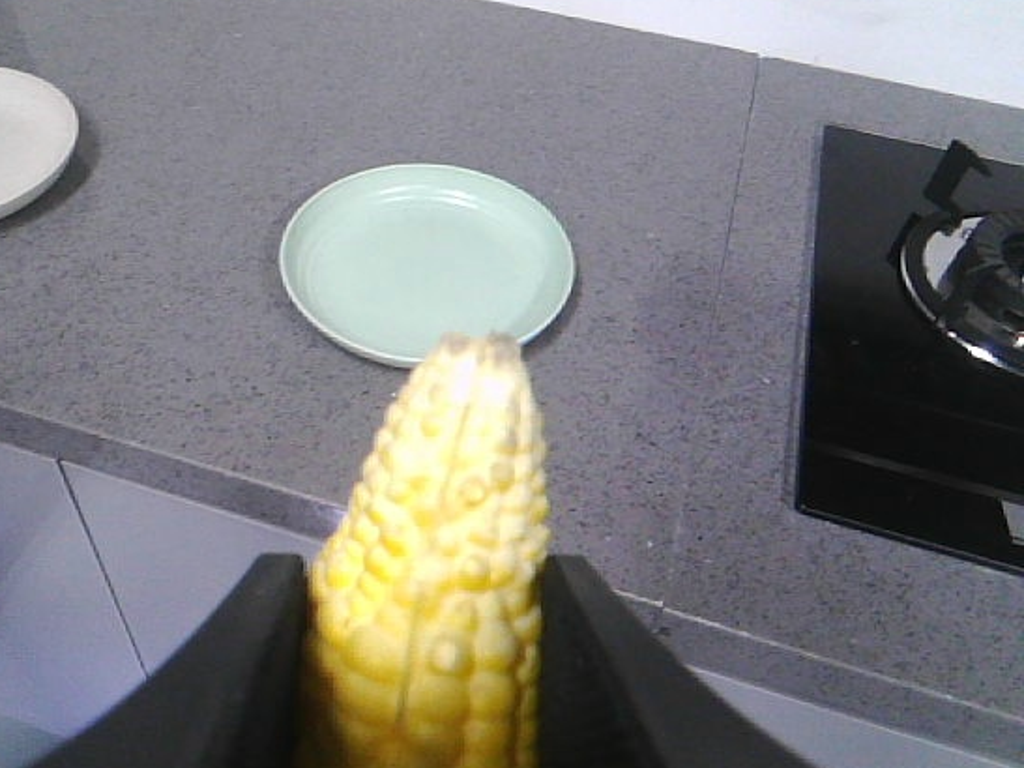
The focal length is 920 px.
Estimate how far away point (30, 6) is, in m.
0.862
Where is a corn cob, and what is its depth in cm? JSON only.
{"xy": [414, 767], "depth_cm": 10.2}
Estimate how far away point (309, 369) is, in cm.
58.7
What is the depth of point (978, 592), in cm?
50.6
